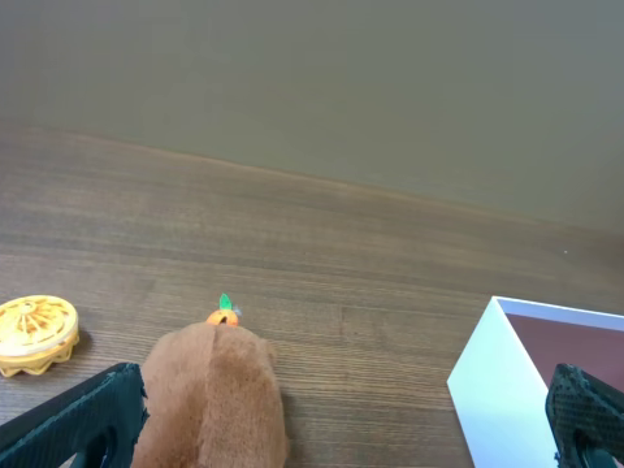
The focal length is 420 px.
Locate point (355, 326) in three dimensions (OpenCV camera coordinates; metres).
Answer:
(0.038, 0.080, 0.364)

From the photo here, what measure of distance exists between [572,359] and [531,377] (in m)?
0.120

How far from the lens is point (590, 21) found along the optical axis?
1.657 ft

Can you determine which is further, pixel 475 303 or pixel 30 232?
pixel 475 303

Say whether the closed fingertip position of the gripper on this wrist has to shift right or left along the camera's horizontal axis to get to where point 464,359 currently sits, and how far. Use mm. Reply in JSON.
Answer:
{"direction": "right", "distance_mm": 105}

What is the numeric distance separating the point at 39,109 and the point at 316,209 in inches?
14.93

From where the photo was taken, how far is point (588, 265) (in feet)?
1.825

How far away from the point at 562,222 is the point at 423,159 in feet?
0.895

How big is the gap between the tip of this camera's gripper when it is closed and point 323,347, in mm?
248

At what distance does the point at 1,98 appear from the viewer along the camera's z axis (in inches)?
22.16

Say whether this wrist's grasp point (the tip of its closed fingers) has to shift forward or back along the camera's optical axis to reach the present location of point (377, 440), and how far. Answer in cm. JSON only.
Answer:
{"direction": "forward", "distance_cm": 17.9}

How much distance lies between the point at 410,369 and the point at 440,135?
0.370m

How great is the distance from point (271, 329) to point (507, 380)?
7.09 inches

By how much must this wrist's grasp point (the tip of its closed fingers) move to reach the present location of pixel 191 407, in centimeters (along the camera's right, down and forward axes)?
(-6.0, 4.2, 9.5)

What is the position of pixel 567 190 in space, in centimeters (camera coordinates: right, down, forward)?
(40.3, -6.9, 63.1)

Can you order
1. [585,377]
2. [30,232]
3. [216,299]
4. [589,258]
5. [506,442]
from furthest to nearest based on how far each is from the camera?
[589,258] > [30,232] > [216,299] > [506,442] > [585,377]

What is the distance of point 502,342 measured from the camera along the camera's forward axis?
0.255 metres

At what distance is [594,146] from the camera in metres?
0.592

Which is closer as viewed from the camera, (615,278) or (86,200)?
(86,200)

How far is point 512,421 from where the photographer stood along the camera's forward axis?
0.232m

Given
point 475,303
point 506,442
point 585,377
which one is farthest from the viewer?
point 475,303

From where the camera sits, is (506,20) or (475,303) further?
(506,20)

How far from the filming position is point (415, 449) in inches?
10.75

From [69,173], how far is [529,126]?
0.591 metres

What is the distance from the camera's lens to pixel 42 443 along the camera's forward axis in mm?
68

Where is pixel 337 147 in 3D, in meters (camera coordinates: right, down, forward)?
(0.037, -0.122, 0.595)

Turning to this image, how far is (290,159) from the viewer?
0.604 m
